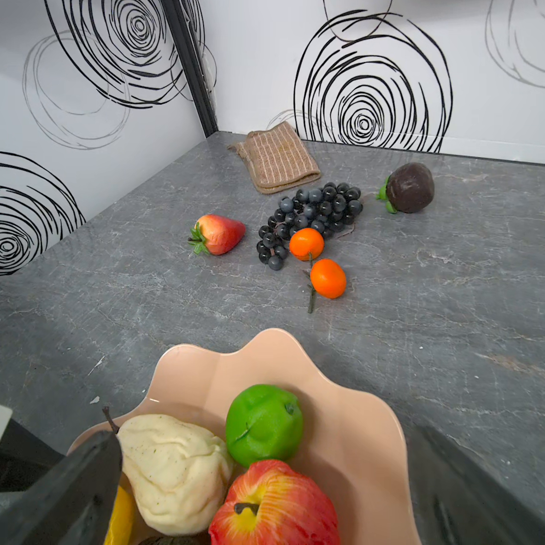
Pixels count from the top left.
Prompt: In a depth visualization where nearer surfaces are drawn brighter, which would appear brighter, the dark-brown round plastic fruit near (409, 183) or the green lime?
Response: the green lime

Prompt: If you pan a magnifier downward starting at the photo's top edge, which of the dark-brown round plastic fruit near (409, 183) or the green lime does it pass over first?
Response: the dark-brown round plastic fruit

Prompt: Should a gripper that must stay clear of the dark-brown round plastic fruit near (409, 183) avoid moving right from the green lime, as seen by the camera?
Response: yes

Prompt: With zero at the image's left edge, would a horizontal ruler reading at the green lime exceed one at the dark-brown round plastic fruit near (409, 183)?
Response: no

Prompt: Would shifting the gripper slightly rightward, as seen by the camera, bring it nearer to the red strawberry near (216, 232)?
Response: no

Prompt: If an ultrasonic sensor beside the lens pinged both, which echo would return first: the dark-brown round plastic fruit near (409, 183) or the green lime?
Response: the green lime

